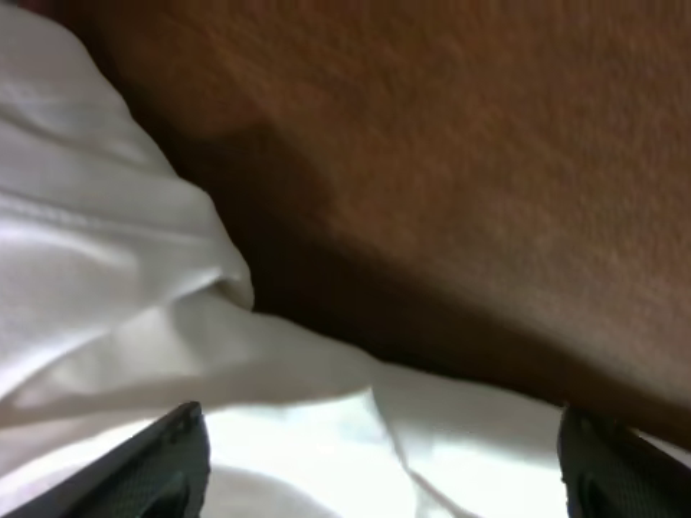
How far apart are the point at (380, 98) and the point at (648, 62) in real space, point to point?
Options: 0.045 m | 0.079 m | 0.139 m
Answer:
0.079 m
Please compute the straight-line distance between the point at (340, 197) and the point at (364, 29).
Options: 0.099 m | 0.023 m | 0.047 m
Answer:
0.047 m
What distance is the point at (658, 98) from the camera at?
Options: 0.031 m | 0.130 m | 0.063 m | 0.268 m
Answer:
0.130 m
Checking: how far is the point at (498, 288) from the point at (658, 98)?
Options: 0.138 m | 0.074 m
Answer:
0.074 m
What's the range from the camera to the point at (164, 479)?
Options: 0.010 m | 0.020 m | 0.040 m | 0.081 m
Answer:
0.081 m
